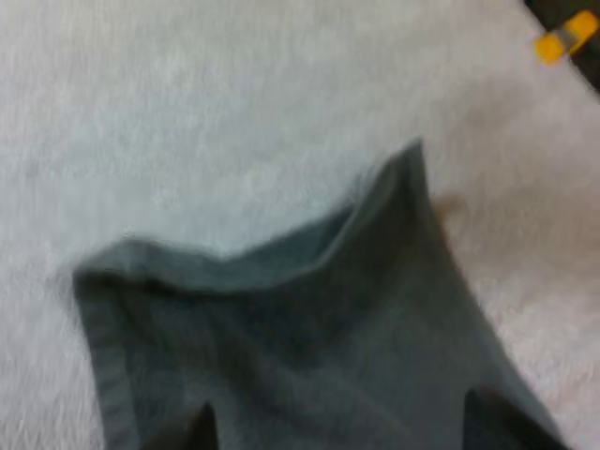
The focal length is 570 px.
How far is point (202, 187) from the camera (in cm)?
34.6
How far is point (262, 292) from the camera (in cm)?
33.8
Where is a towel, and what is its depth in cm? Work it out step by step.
Location: (310, 320)
Edges: (103, 424), (475, 301)
Apparent size = sqrt((475 - 103)**2 + (424 - 301)**2) = 392 px
Actual size ~ 24.5 cm
Distance from the camera = focal length * actual size / apparent size = 570 * 24.5 / 392 = 35.6 cm
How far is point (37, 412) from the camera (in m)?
0.278
